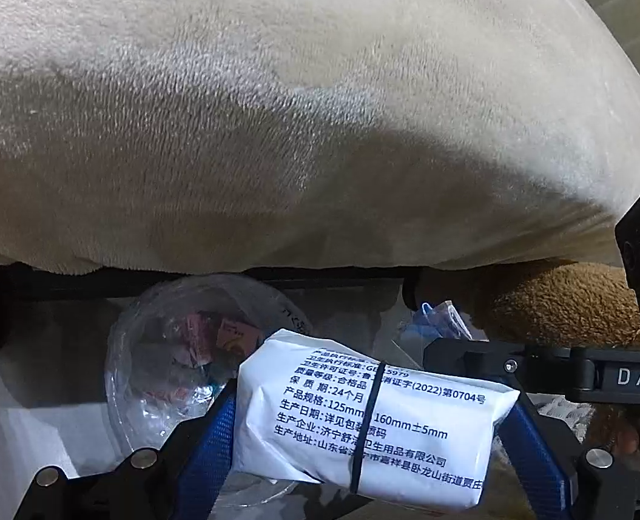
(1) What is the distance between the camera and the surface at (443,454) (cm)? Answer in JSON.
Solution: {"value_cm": 7.5}
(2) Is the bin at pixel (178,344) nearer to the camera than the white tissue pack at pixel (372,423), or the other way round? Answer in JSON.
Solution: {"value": "white tissue pack"}
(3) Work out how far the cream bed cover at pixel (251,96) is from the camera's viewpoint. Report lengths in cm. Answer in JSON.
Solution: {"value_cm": 9.8}
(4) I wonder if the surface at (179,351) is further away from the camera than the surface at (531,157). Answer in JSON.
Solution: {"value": true}
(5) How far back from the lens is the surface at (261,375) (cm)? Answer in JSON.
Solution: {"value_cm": 9.8}
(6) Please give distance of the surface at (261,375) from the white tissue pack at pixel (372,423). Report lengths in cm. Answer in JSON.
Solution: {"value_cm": 3.3}
